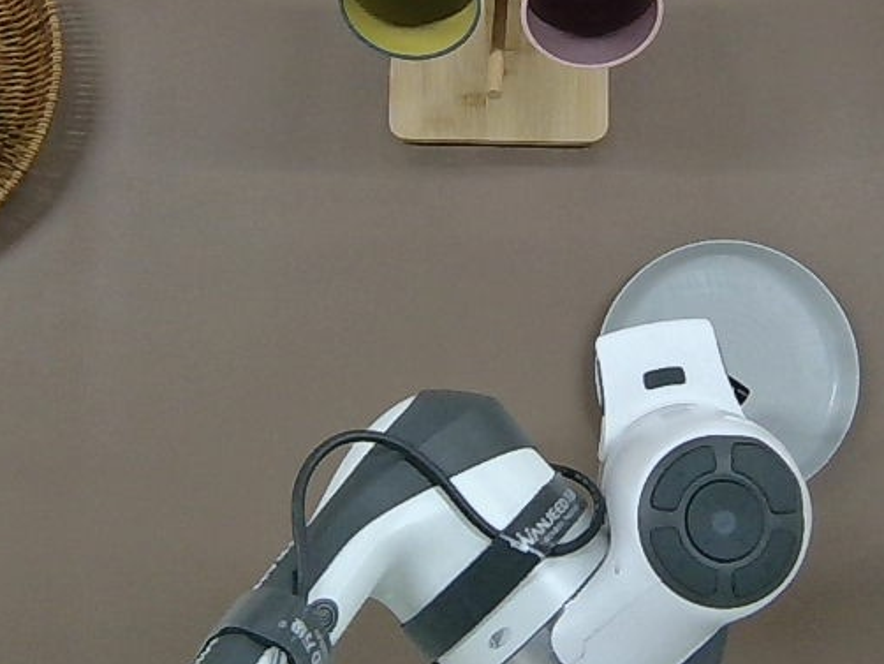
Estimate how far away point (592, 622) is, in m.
0.50
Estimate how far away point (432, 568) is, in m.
0.52
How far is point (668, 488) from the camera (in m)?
0.49
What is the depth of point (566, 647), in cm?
50.8
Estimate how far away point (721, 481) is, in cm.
49.1
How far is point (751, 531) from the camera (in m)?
0.49
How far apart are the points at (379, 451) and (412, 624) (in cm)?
8.0
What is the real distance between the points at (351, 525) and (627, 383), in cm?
19.0
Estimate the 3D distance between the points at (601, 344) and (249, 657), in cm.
26.3
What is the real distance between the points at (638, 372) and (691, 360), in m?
0.03
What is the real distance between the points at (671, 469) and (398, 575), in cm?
12.8
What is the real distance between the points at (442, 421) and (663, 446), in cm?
9.8
